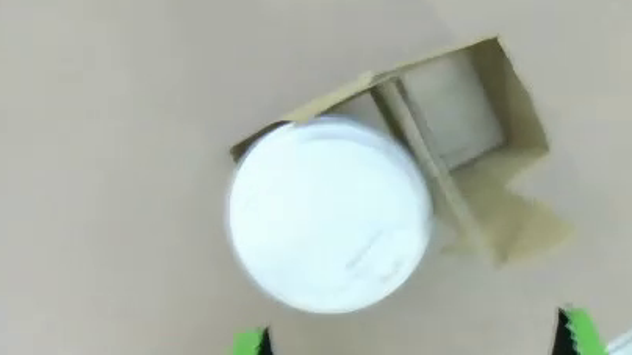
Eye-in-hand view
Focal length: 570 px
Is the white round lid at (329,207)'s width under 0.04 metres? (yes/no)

No.

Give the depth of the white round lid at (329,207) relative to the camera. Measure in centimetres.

Approx. 25.2 centimetres.

